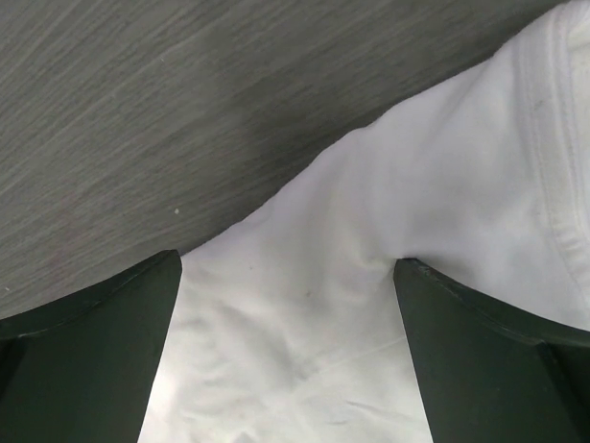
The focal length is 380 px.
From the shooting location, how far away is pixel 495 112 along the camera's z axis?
0.398 ft

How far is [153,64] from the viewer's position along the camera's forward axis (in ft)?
0.563

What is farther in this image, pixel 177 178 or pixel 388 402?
pixel 177 178

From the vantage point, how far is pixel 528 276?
122mm

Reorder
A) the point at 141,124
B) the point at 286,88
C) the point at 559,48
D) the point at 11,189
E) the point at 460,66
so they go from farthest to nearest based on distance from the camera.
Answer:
the point at 11,189 → the point at 141,124 → the point at 286,88 → the point at 460,66 → the point at 559,48

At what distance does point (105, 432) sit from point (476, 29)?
165mm

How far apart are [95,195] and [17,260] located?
0.281ft

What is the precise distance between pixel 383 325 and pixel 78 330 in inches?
4.28

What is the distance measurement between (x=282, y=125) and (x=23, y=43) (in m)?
0.152

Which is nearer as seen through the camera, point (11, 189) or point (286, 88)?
point (286, 88)

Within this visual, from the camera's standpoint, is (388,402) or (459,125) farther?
(388,402)

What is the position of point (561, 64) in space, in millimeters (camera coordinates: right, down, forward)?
(79, -46, 111)

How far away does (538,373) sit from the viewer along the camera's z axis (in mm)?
64

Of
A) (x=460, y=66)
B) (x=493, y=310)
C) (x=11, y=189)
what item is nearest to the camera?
(x=493, y=310)

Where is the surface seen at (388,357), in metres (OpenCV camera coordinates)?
(0.038, 0.055, 0.152)

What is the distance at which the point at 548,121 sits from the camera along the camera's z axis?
0.114 metres

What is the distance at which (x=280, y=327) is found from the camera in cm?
16.5

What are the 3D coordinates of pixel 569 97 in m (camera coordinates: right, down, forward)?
(0.082, -0.037, 0.111)

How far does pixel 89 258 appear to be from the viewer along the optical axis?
0.213m

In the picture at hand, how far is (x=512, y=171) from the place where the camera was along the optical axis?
0.385 ft

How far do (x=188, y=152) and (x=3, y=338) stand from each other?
123 millimetres

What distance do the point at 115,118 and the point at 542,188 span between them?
0.184 metres

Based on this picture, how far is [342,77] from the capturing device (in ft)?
0.477
